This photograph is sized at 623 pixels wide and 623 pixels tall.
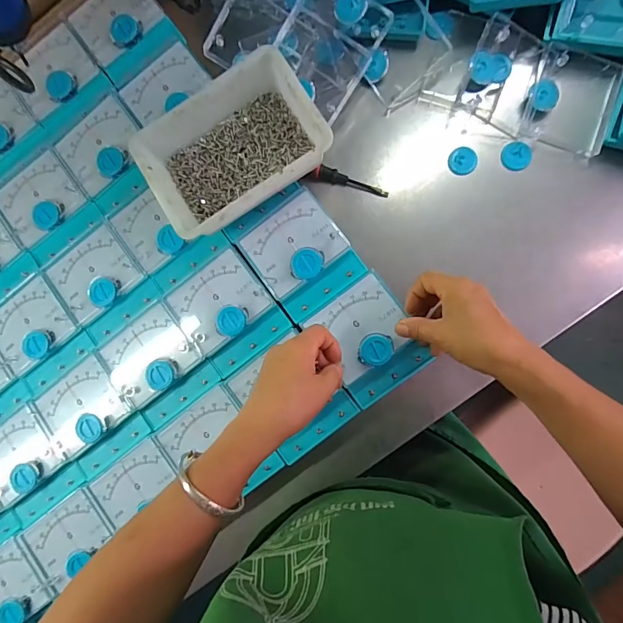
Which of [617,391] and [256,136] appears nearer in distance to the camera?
[256,136]

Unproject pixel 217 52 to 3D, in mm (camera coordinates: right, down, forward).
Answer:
(-104, -286, 445)

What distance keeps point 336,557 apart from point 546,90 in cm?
48.4

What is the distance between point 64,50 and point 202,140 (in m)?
0.212

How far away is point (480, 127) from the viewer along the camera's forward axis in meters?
0.460

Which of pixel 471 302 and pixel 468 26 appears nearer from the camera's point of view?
pixel 471 302

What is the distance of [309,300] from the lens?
0.440m

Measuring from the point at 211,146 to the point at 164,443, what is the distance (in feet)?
1.065

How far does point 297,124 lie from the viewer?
42.1 cm

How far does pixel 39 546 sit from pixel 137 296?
0.978 ft

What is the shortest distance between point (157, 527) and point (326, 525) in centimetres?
11.5

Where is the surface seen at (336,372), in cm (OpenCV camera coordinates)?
(2.4, 5.9, 38.8)

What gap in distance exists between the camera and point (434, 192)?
0.459m

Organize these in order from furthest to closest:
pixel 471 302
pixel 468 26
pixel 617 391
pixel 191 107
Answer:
pixel 617 391, pixel 468 26, pixel 191 107, pixel 471 302

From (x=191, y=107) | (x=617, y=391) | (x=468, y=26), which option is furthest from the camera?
(x=617, y=391)

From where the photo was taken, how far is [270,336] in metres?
0.441

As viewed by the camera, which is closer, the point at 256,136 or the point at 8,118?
the point at 256,136

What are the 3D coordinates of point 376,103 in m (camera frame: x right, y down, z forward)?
(0.076, -0.241, 0.468)

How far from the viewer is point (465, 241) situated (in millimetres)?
458

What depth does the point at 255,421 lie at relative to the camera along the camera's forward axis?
0.320 m

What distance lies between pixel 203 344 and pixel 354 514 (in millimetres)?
242

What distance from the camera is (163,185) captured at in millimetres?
405

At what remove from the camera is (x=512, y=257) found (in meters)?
0.446
